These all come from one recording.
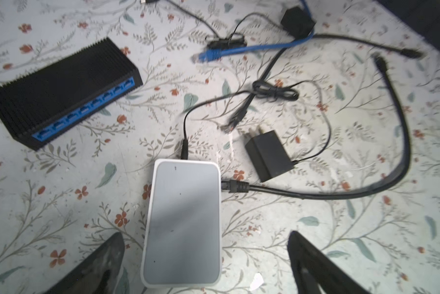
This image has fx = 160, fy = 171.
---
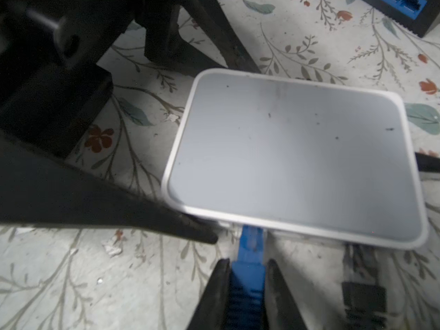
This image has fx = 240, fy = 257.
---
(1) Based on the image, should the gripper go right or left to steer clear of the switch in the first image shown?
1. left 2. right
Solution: 2. right
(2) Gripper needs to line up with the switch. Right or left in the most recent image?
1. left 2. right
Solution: 2. right
